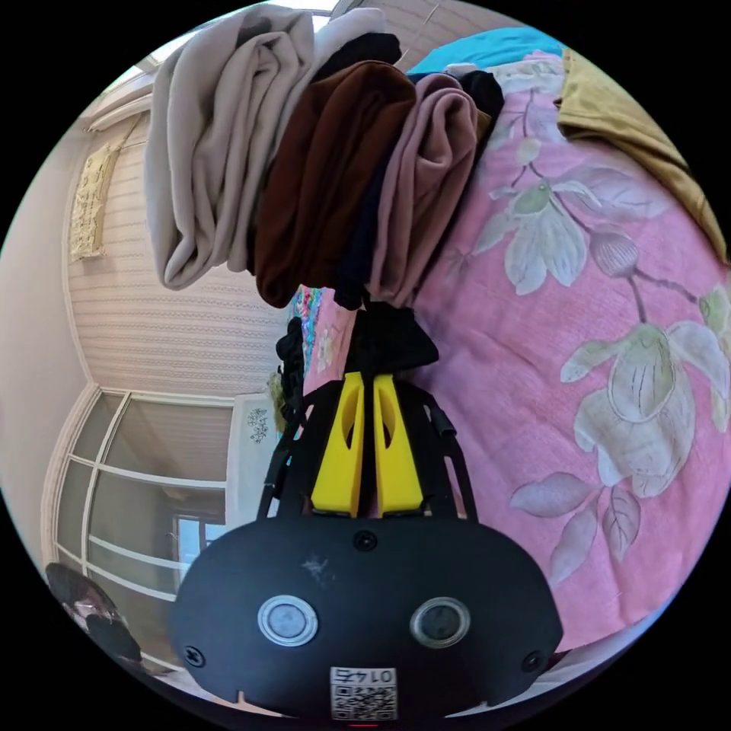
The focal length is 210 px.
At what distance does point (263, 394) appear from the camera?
207.3cm

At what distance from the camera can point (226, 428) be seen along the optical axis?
1.759 metres

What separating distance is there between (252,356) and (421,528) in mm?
2059

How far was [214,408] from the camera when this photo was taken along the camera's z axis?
1840mm

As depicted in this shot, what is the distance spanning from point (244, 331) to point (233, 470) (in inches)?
46.11

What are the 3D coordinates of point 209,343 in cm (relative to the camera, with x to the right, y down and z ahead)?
(-135.6, -25.3, 153.6)

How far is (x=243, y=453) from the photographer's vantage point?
5.228 ft

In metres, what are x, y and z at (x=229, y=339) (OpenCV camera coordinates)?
(-1.180, -0.286, 1.608)

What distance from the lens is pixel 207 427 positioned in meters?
1.691

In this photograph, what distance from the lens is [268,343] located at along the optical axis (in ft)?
5.895

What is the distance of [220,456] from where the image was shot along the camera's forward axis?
156.3 cm

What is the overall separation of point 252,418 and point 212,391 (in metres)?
0.505

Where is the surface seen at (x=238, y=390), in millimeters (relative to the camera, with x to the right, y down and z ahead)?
(-1289, 178, 1926)

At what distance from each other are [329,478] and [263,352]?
200.6 cm

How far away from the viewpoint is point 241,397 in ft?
6.484

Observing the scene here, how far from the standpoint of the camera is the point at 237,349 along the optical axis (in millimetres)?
1692
